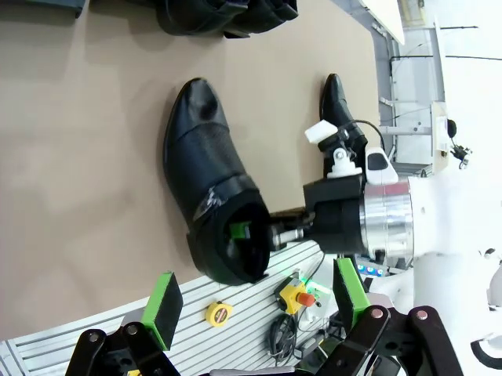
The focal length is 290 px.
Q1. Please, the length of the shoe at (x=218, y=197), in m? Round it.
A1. About 0.25 m

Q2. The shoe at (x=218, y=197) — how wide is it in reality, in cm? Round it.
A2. About 9 cm

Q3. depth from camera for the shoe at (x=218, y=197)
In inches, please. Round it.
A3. About 12 in

